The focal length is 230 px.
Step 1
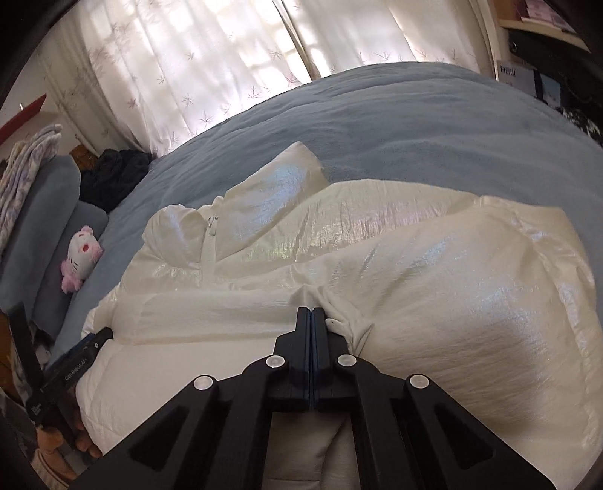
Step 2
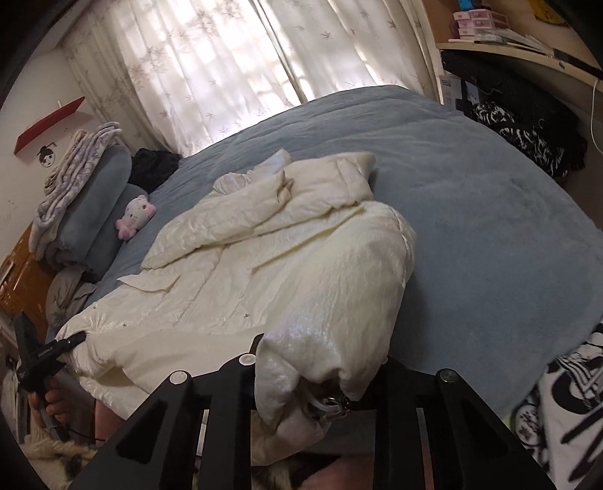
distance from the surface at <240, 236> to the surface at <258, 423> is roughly 42 cm
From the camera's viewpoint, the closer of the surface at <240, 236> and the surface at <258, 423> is the surface at <258, 423>.
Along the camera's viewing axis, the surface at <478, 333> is 22 cm out.
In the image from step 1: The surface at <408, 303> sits 11 cm from the camera.
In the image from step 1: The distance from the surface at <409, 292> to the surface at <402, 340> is 3 cm.
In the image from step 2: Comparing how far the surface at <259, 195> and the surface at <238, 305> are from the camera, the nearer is the surface at <238, 305>.
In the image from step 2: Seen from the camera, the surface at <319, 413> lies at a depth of 7 cm.
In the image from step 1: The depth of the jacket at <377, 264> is 13 cm.
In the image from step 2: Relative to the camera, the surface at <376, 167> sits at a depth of 57 cm.
